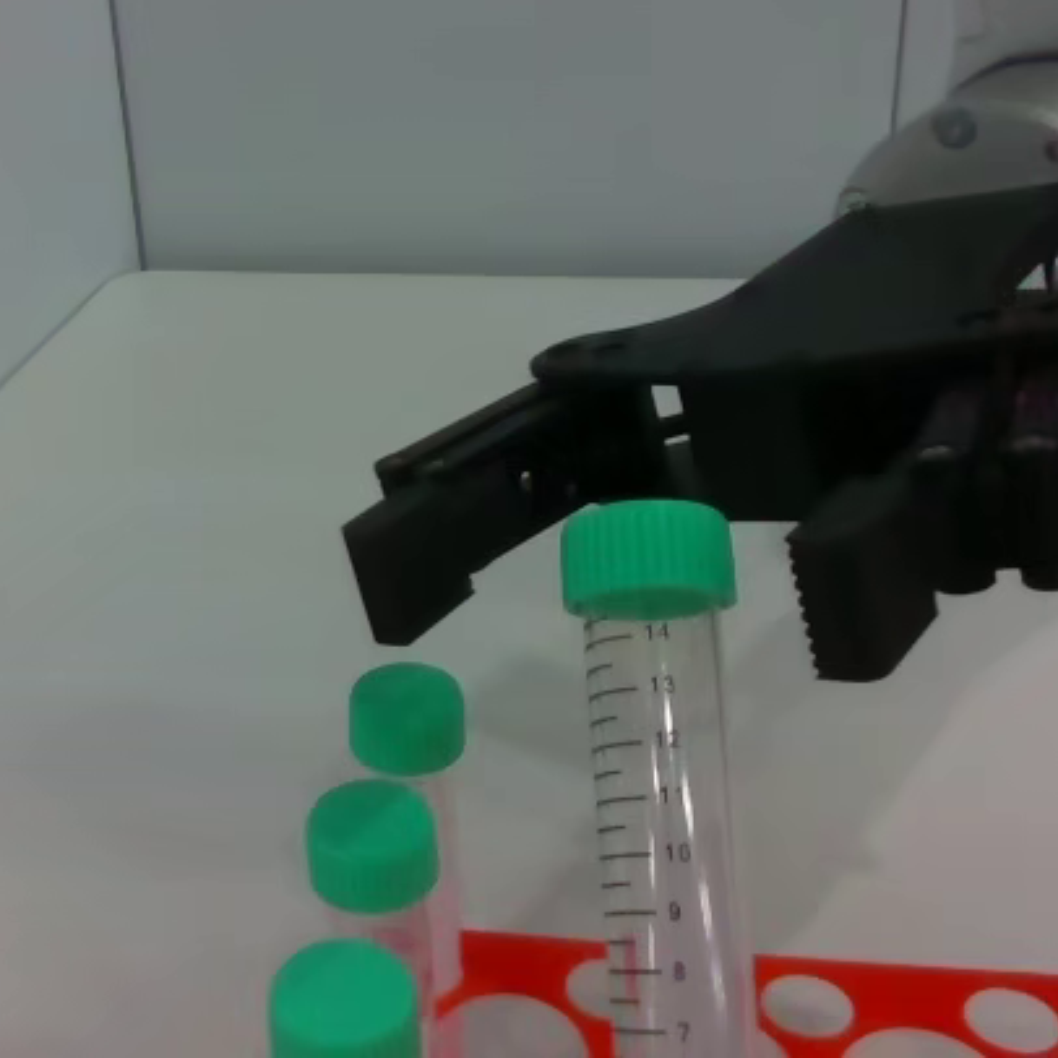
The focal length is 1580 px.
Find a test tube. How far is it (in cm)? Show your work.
Location: (345, 999)
Edge pixels: (269, 999), (415, 999)
Apparent size = 415 − 269 = 146 px
True size ≈ 2.0 cm
Depth = focal length × true size / apparent size = 1580 × 2.0 / 146 = 21.6 cm
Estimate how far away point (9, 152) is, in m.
0.69
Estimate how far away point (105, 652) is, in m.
0.51
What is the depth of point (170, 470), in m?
0.62
